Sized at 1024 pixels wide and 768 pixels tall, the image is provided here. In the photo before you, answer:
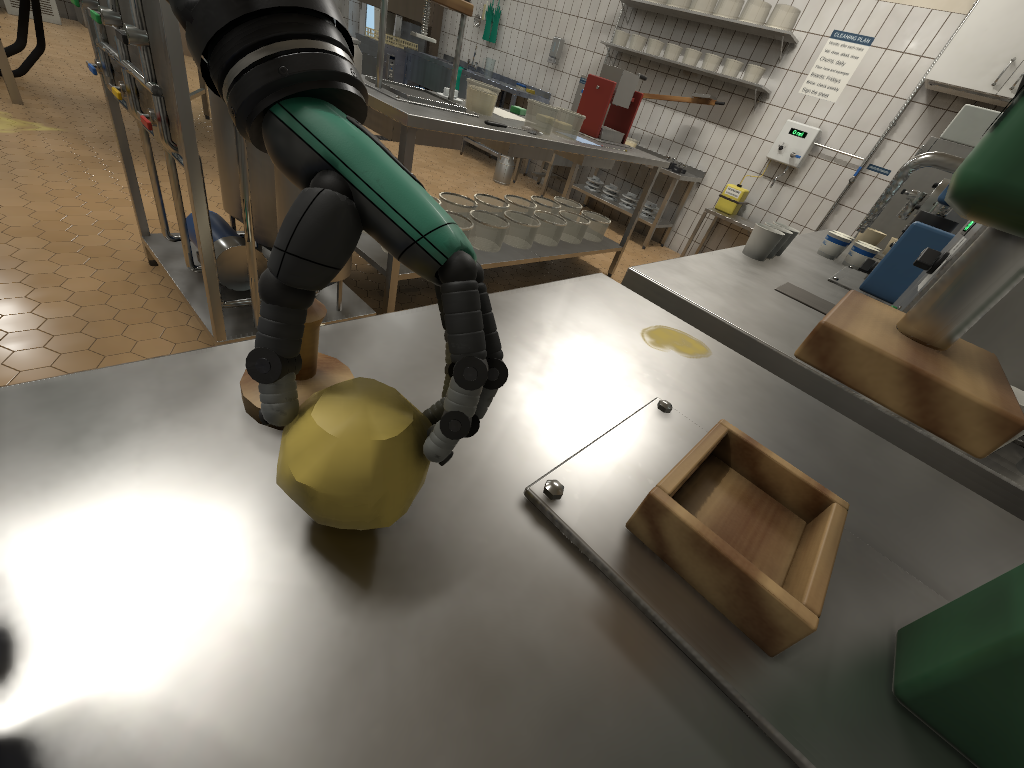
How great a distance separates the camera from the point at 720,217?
3.789 meters

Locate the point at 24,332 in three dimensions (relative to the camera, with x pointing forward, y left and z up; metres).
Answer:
(1.346, 1.559, 0.165)

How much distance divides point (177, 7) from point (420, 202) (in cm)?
11.3

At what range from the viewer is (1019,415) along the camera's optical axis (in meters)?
0.153

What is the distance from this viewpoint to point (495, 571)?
0.234m

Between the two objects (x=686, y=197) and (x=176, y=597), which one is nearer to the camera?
(x=176, y=597)

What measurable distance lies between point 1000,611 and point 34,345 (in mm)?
2072

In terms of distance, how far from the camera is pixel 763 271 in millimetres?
1008

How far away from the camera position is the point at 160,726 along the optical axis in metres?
0.153

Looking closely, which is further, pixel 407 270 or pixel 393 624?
pixel 407 270

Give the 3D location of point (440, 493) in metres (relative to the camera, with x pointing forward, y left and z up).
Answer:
(0.264, 0.045, -0.069)

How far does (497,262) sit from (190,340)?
4.560 ft

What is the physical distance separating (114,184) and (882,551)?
3.349 metres

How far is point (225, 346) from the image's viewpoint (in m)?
0.313

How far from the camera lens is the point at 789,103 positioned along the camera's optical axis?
357.0 cm

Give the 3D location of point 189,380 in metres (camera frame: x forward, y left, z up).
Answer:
(0.279, 0.214, 0.002)

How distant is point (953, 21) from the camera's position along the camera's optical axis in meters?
2.876

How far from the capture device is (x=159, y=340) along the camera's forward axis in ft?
4.852

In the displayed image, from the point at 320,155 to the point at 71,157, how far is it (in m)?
3.494

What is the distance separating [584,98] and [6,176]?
3022 millimetres

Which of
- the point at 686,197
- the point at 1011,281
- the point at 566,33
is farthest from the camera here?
the point at 566,33

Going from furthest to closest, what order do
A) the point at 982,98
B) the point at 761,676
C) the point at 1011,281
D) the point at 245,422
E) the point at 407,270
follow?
the point at 982,98
the point at 407,270
the point at 245,422
the point at 761,676
the point at 1011,281

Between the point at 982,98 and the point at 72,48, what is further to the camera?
the point at 72,48
